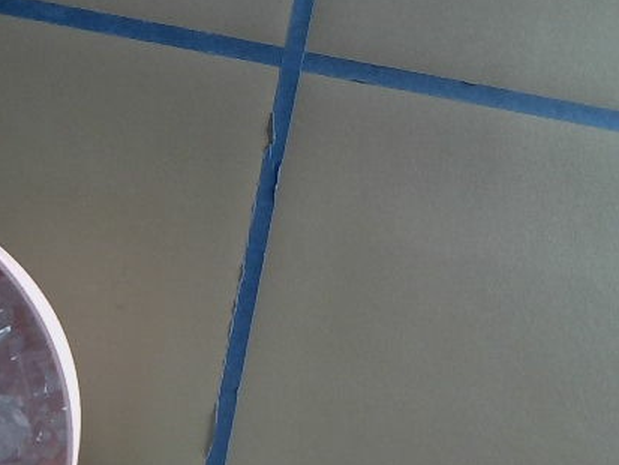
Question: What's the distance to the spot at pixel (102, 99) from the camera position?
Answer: About 13.6 inches

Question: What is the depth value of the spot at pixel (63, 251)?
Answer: About 13.6 inches

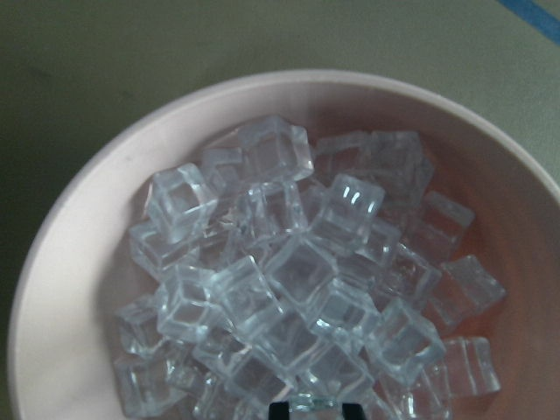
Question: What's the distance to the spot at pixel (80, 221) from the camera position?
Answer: About 5.5 inches

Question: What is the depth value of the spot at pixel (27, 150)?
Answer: About 8.8 inches

